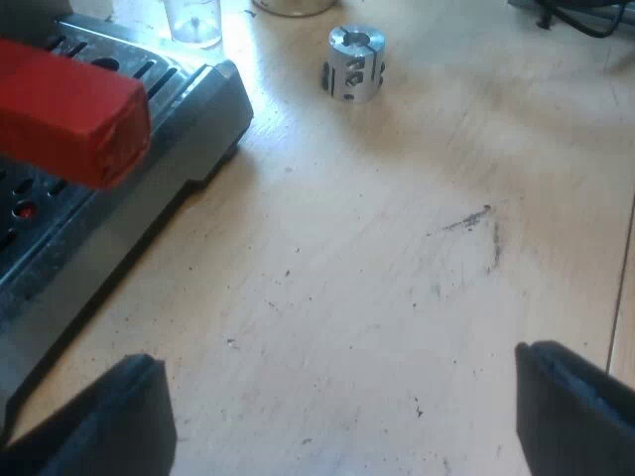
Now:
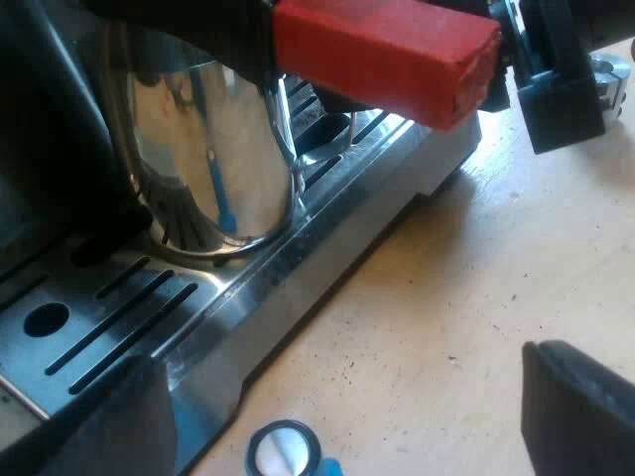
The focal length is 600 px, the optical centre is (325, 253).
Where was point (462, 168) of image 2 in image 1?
[239, 144]
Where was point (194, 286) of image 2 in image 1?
out of view
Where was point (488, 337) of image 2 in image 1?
[264, 315]
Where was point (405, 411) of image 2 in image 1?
[186, 400]
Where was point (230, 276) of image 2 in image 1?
out of view
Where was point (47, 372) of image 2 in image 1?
out of view
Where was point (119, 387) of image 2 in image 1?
on the gripper
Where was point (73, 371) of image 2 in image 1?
out of view
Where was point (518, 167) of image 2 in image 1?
[291, 141]
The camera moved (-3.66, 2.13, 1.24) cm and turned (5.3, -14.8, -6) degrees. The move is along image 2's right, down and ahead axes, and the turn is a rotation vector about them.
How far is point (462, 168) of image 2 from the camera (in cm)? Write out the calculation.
Same point in image 1: (239, 144)
Lens distortion: small
Corrected for the turn = (239, 144) rotated by (-5.3, 14.8, 6) degrees = (404, 201)
Disparity in x = 404 - 462 = -58 px
Pixels from centre = 404 - 325 = 79 px
Depth = (focal length × move right - pixels from centre × move ahead) / disparity = (600 × (-3.66) - 79 × 1.24) / (-58) = (-2196 - 97.96) / (-58) = -2293.96 / (-58) = 39.6 cm
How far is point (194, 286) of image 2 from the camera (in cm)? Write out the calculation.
Same point in image 1: out of view, so can't triangulate
Depth by eye ≈ 26.8 cm
